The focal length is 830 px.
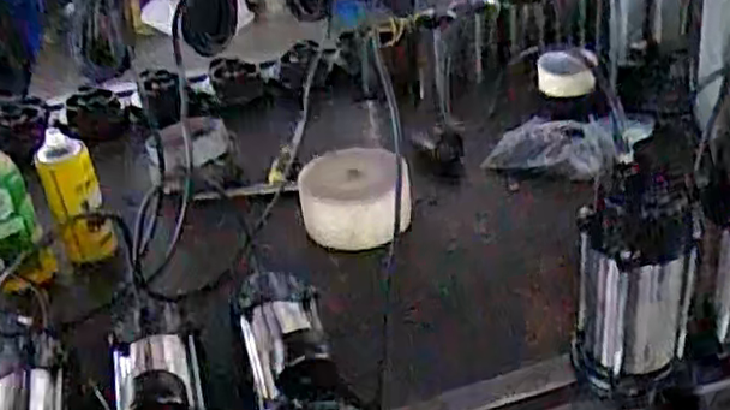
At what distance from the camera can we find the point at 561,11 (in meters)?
1.364

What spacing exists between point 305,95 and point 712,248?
0.848m

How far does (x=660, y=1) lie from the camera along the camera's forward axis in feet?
4.109

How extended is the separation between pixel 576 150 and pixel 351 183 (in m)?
0.352

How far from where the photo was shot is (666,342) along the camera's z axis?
815 millimetres

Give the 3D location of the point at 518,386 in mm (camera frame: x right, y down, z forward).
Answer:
(161, 190, 870)

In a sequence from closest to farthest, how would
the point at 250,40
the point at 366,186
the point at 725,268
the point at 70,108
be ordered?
the point at 725,268 < the point at 366,186 < the point at 70,108 < the point at 250,40

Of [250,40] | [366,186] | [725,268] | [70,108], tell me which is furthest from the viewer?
[250,40]

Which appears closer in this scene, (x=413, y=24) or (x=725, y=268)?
(x=725, y=268)

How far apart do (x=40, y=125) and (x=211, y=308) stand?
65.9cm

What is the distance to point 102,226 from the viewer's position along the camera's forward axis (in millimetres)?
1045

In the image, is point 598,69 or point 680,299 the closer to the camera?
point 680,299

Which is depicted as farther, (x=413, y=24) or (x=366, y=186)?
(x=413, y=24)

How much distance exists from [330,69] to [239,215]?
0.351 meters

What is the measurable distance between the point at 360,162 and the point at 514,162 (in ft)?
1.031

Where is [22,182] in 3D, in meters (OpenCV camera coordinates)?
(-0.421, -0.029, 1.047)

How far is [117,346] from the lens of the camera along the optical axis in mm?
861

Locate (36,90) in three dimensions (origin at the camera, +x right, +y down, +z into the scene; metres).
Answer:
(-0.553, -0.193, 1.430)

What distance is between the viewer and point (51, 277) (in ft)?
3.486

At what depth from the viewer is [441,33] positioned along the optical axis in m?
1.318

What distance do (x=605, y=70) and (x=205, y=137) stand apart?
2.017ft

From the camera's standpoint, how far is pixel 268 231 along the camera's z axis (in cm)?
121.6

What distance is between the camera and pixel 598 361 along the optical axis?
83.9cm
